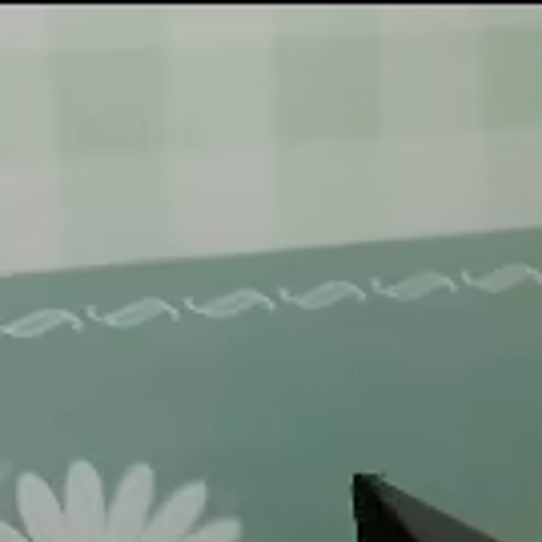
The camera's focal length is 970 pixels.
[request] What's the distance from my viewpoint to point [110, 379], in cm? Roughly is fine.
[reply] About 33 cm from the camera.
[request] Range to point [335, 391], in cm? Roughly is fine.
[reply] Approximately 35 cm.
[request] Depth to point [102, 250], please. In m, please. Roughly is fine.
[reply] 0.33 m from the camera.
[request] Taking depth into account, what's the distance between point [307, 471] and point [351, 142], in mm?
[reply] 119 mm
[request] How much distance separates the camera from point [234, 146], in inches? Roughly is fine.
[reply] Somewhere near 14 in.
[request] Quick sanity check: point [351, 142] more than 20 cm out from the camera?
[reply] Yes.
